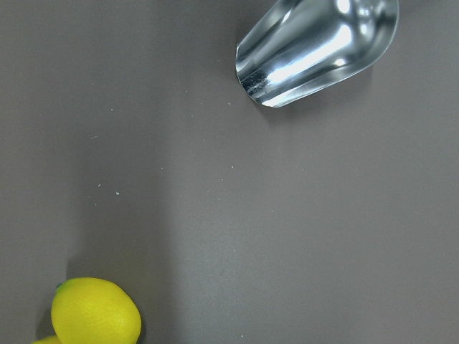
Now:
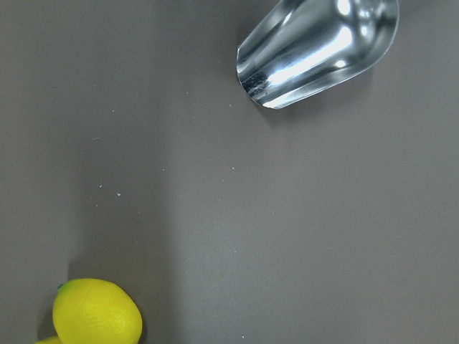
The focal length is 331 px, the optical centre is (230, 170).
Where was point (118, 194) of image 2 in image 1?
[117, 193]
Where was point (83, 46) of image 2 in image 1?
[82, 44]
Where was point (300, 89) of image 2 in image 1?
[299, 88]
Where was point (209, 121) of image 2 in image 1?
[208, 120]
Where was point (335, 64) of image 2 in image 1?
[334, 62]
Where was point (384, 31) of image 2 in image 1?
[383, 30]
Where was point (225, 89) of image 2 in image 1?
[224, 88]
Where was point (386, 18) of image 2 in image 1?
[386, 17]
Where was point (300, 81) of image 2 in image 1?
[299, 79]
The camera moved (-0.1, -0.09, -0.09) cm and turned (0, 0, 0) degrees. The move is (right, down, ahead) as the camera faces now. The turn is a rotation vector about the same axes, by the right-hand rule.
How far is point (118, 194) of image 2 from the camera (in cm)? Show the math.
In image 1: (117, 193)
Lens distortion: small
Without the rotation = (117, 193) rotated by (0, 0, 0) degrees = (117, 193)
Shift in x = 117 - 118 = -1 px, too small to triangulate
Depth: about 33.5 cm
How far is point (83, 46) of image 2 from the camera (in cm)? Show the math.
In image 1: (82, 44)
Lens distortion: small
Without the rotation = (82, 44) rotated by (0, 0, 0) degrees = (82, 44)
Shift in y = 44 - 46 = -2 px, too small to triangulate
Depth: about 32.0 cm
